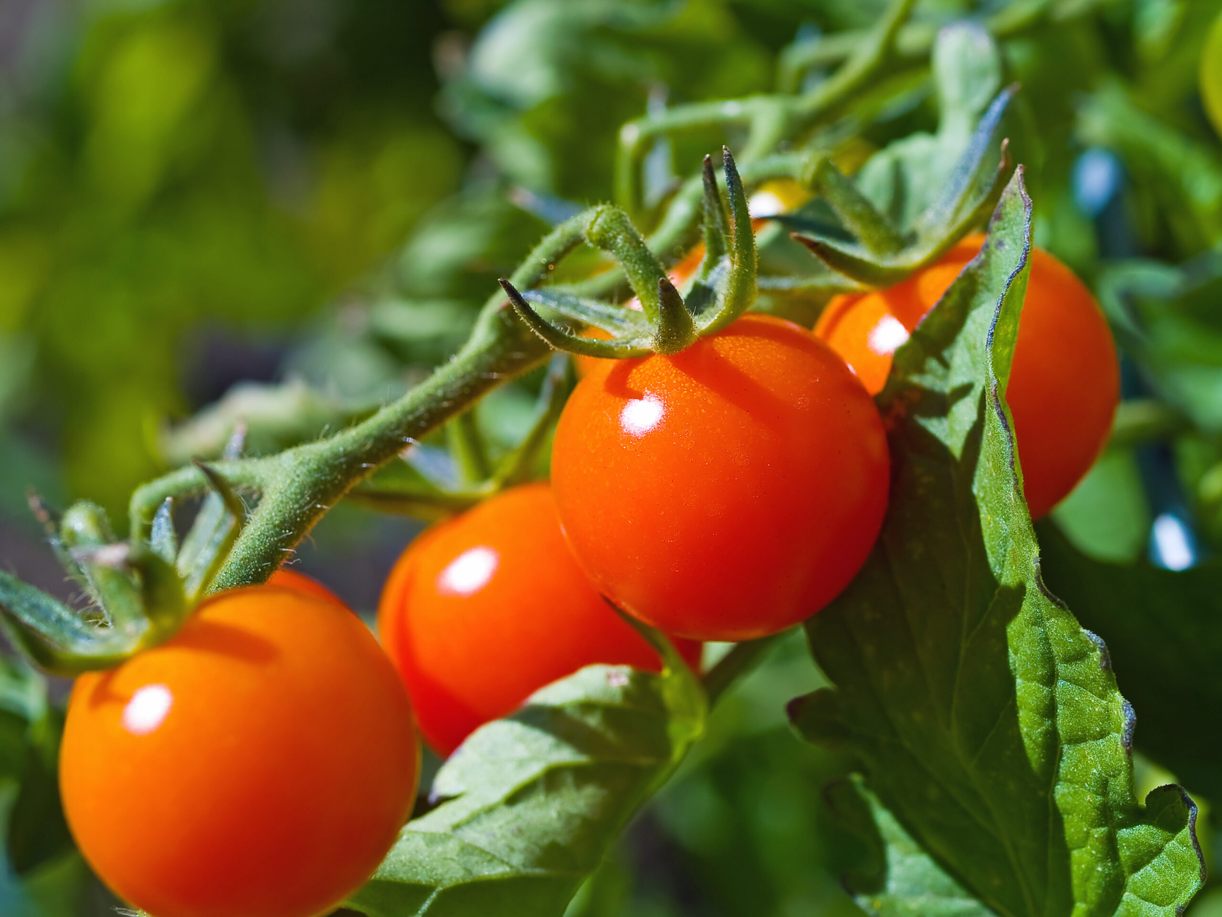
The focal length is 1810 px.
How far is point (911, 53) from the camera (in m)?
0.21
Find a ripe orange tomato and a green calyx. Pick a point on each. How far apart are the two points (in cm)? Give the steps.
Ripe orange tomato: pixel (722, 479), depth ≈ 14.4 cm
Green calyx: pixel (653, 282), depth ≈ 14.8 cm
Difference across the image ≈ 1.7 cm
Depth difference = 14.8 - 14.4 = 0.4 cm
Straight-line distance = sqrt(difference across the image^2 + depth difference^2) = sqrt(1.7^2 + 0.4^2) = 1.7 cm
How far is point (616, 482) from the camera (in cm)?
14.6
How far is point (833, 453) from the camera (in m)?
0.15
